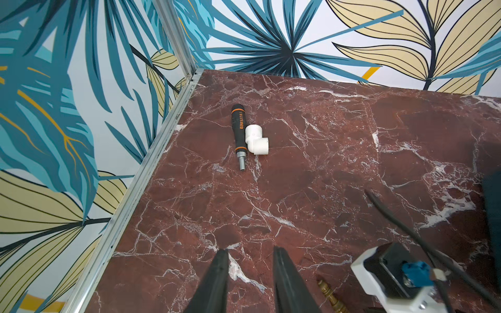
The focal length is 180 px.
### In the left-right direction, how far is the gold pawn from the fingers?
Looks like 5 inches to the right.

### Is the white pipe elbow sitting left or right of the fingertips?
Right, no doubt.

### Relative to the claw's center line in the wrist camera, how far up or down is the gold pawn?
You need 8 inches down.

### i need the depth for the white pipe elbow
It's about 14 inches away.

